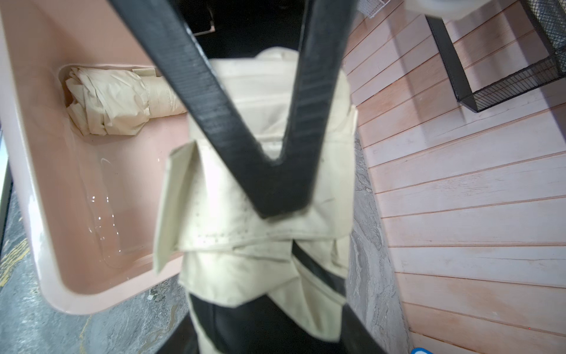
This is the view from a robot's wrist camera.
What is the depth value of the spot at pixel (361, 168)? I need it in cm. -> 58.2 centimeters from the camera.
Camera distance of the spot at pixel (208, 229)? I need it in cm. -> Roughly 6.1 centimeters.
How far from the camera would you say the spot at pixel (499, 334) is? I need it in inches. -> 15.7 inches, roughly.
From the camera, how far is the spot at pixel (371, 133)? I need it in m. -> 0.637 meters or so.
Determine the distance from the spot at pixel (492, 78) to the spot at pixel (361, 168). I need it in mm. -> 316 millimeters or so.
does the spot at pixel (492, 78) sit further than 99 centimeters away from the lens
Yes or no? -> No
